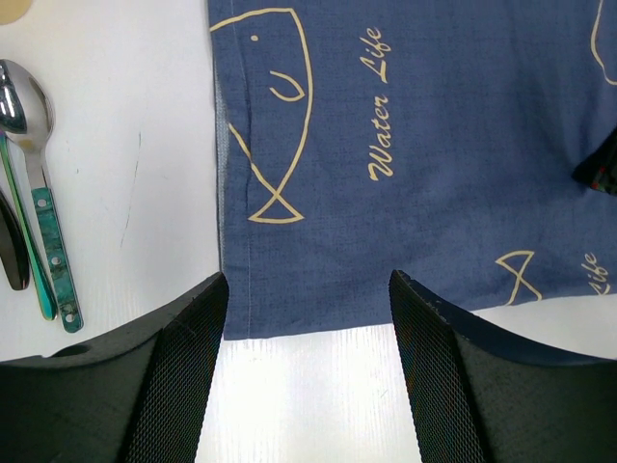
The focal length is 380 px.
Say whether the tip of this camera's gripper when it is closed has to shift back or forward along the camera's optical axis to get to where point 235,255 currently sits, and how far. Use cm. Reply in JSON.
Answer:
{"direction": "forward", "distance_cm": 18.0}

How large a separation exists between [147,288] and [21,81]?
0.606 ft

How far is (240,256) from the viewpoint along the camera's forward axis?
0.330 meters

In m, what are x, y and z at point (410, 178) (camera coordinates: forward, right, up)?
(0.373, 0.098, 0.055)

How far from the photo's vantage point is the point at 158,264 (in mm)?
316

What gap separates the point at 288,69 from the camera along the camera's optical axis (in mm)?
355

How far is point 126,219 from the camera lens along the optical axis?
31.4cm

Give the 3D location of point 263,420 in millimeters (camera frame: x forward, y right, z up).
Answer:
(324, -42, -160)

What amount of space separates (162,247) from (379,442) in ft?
0.863

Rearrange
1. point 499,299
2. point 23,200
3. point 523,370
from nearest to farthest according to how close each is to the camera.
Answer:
1. point 523,370
2. point 23,200
3. point 499,299

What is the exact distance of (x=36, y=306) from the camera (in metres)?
0.292

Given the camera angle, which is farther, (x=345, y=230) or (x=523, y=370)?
(x=345, y=230)

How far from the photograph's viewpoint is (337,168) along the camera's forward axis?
1.169 ft

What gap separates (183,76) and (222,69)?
0.035 m

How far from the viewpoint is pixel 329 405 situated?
1.109 ft

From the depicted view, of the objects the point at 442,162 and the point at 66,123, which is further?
the point at 442,162

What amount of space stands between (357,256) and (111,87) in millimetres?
261

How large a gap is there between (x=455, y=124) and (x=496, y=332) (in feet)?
1.156

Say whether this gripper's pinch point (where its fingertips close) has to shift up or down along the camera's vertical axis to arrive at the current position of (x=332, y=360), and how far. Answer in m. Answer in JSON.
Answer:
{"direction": "down", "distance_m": 0.097}

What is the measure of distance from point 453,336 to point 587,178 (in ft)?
1.405

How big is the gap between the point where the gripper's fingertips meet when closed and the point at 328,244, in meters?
0.198

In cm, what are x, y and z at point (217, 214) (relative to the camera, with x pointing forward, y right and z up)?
(33.2, -8.3, 1.8)

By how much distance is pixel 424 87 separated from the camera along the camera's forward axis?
1.276ft

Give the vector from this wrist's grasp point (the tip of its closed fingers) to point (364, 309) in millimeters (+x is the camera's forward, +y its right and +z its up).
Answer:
(196, 50, -51)

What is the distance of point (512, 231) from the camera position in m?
0.391

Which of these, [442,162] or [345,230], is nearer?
[345,230]

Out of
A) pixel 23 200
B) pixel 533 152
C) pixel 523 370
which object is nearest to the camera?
pixel 523 370
